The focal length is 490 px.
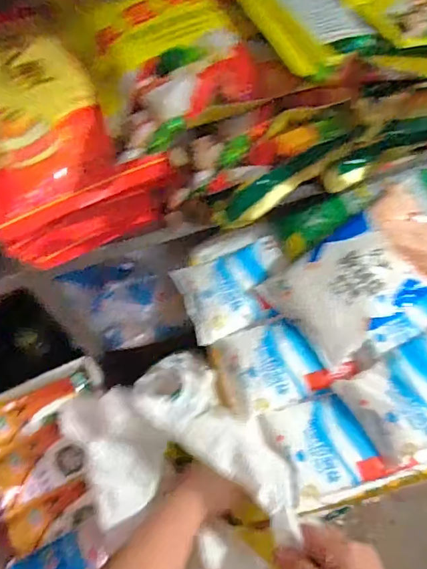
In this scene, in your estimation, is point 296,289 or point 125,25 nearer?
point 125,25

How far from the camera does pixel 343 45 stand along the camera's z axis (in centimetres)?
36.9

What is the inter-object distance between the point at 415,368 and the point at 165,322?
0.411m

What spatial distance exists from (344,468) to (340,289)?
0.692 feet

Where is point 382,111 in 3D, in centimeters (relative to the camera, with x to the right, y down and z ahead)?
(14.9, -15.1, 44.1)

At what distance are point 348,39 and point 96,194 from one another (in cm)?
23.1

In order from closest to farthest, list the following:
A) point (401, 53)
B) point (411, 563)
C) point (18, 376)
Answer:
point (401, 53), point (18, 376), point (411, 563)

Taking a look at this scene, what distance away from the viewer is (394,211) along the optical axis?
60.9cm

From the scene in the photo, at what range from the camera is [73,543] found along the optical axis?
27.22 inches

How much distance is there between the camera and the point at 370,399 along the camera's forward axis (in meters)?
0.560

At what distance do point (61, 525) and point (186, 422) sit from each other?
0.383 meters

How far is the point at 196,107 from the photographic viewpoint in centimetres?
39.0

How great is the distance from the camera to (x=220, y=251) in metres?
0.704

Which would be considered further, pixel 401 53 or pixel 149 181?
pixel 149 181

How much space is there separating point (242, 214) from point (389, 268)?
0.658 feet

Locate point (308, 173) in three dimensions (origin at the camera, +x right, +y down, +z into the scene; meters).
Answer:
(0.098, -0.114, 0.512)

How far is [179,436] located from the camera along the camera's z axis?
17.86 inches

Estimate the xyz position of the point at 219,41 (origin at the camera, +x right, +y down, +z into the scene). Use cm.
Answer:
(0.5, -19.2, 40.0)

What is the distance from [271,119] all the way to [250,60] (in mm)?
47

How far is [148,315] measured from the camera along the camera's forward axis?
2.588 ft

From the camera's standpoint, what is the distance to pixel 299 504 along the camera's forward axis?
22.24 inches

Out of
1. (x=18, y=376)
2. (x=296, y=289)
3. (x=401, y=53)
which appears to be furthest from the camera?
(x=18, y=376)

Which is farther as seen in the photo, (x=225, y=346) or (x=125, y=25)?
(x=225, y=346)
